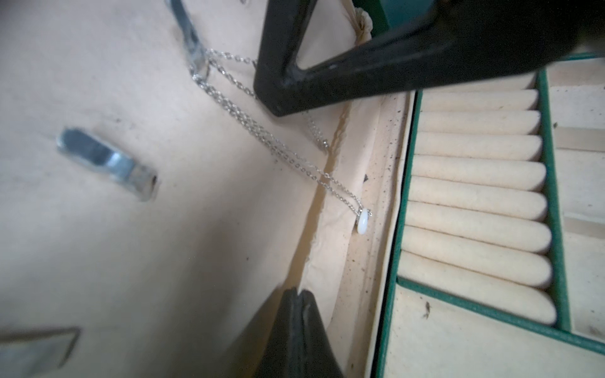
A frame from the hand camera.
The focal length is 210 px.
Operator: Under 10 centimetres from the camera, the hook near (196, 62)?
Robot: yes
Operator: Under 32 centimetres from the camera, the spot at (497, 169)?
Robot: yes
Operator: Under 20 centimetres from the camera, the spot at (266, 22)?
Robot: yes
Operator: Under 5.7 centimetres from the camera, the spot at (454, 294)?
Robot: no
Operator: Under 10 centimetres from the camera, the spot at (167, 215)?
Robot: yes
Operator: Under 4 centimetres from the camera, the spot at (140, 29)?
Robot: no
